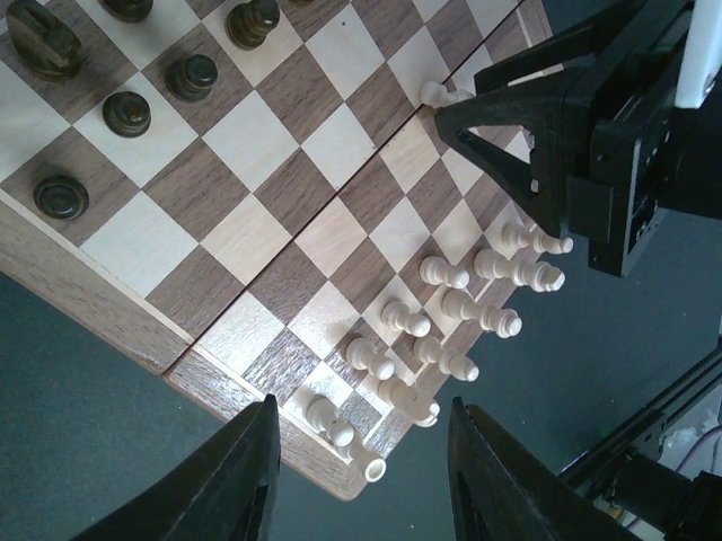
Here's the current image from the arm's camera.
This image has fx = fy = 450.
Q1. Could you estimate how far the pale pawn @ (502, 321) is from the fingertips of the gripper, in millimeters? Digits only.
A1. 154

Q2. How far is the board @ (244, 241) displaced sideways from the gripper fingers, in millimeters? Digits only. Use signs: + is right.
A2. -54

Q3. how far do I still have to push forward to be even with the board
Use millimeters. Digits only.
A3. 107

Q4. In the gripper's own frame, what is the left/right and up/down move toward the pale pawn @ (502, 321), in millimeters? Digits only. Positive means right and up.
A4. 71, -52

